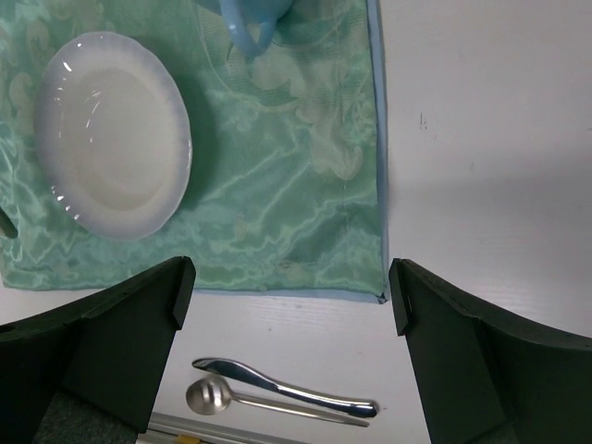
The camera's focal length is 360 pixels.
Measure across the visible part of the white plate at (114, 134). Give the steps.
True size ≈ 20.5 cm
Edge pixels: (103, 32), (122, 238)
Size in pixels = √((122 − 103)² + (238 − 32)²) = 207 px
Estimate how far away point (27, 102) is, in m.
0.440
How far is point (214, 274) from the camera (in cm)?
39.1
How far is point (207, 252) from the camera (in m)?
0.389
